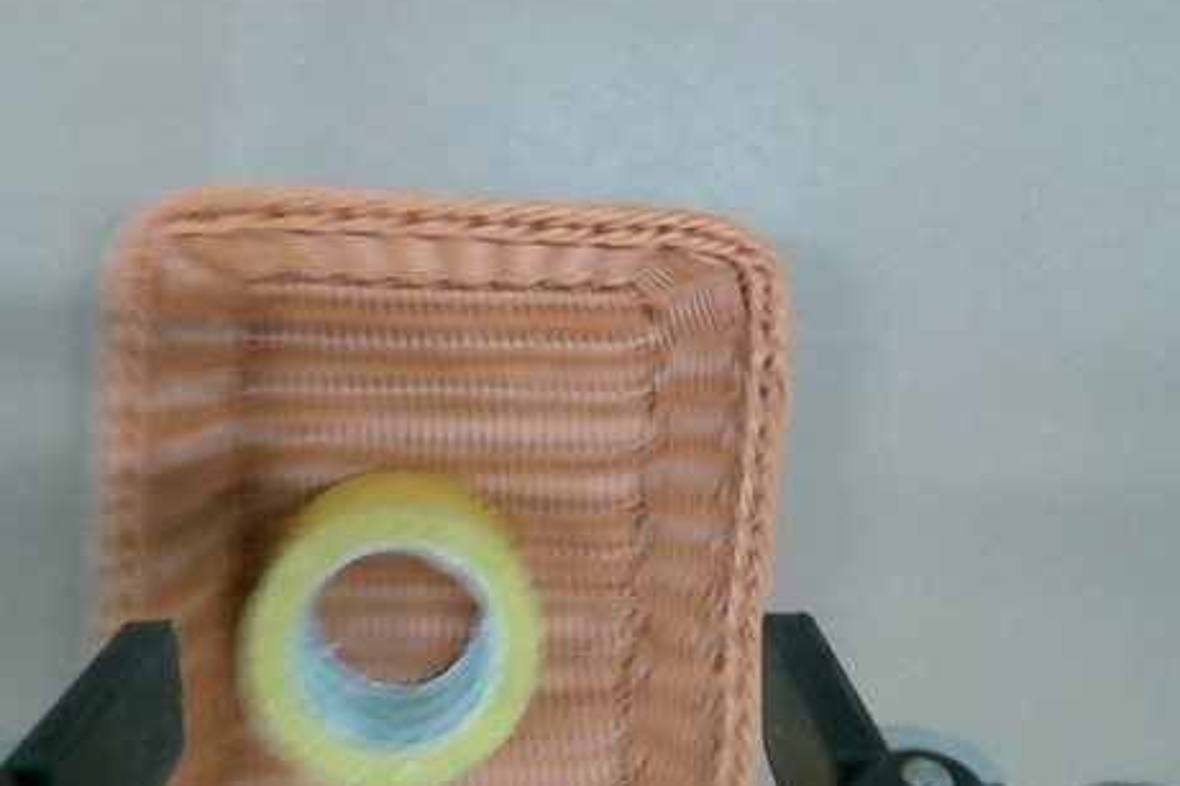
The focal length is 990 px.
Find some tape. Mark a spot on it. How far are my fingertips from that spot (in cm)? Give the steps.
Where the fingertips would meet: at (470, 633), depth ≈ 16.4 cm
Tape: at (357, 730), depth ≈ 38.2 cm
Ahead = object depth − fingertip depth = 38.2 − 16.4 = 21.8 cm
Right of the fingertips ≈ -5.9 cm
Down from the fingertips ≈ 11.8 cm
Total distance = √(ahead² + right² + down²) = √(21.8² + (-5.9)² + 11.8²) = 25.5 cm
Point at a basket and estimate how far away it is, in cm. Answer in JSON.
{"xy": [577, 359], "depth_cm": 41.3}
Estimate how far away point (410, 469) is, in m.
0.407
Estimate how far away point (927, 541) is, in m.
0.437
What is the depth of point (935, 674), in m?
0.440
